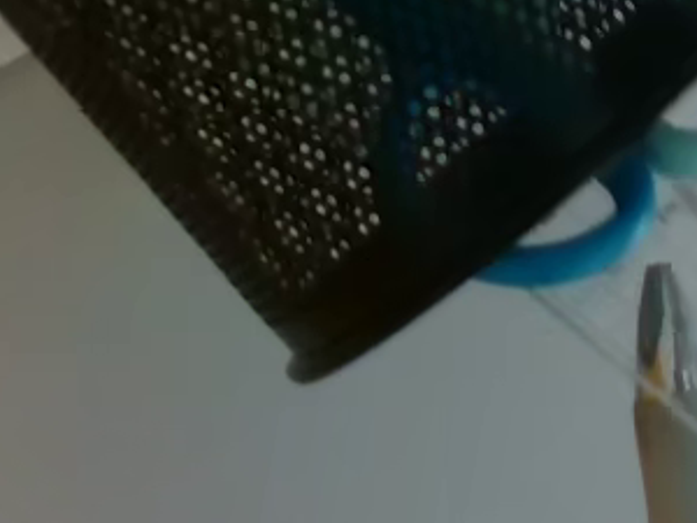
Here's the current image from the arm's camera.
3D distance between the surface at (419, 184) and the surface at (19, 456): 0.24 metres.
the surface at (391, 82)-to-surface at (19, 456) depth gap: 0.21 metres.
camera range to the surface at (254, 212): 0.17 metres.
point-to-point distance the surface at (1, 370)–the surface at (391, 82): 0.24 metres.
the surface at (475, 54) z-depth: 0.16 metres.
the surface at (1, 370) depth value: 0.38 metres.
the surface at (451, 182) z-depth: 0.16 metres.
